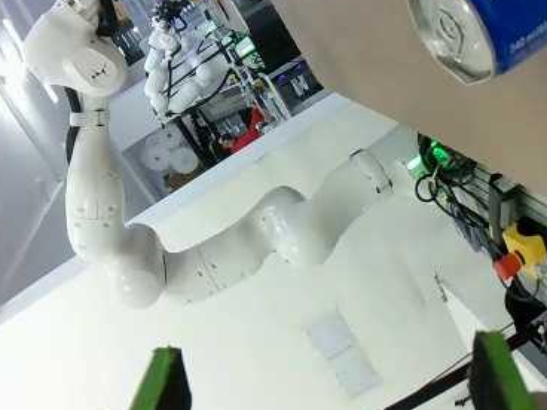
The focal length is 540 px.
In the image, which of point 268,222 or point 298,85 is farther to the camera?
point 298,85

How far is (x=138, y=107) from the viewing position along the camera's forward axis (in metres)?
5.62

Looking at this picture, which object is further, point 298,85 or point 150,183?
point 150,183

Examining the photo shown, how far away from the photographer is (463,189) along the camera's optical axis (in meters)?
0.96

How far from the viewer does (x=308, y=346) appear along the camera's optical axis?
2.32 m

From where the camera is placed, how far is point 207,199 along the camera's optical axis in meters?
1.95

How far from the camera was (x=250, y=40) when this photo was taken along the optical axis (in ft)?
8.78

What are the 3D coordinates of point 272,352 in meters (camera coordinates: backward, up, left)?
(-2.298, -0.652, 0.005)

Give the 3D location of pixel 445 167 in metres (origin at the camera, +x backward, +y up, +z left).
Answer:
(-0.948, 0.068, -0.316)

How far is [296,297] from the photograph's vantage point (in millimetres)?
2209

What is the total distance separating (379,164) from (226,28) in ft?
8.12

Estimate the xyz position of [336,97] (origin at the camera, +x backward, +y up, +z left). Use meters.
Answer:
(-2.019, 0.414, -0.243)

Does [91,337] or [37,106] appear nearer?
[91,337]

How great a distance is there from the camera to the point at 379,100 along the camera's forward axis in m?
0.82

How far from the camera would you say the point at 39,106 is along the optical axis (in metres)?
4.25

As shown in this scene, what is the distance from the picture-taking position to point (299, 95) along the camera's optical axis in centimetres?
337.0

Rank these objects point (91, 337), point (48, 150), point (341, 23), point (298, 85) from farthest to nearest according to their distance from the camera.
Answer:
1. point (48, 150)
2. point (298, 85)
3. point (91, 337)
4. point (341, 23)

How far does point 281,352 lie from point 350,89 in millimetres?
1594

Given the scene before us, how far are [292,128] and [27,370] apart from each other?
150.3 cm

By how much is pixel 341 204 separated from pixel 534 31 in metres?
0.87

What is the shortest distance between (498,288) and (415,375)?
1.53 m

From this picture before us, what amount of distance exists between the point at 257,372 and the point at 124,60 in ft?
5.85

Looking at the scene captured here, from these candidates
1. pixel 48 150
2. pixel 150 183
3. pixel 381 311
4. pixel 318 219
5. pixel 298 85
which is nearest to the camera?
pixel 318 219
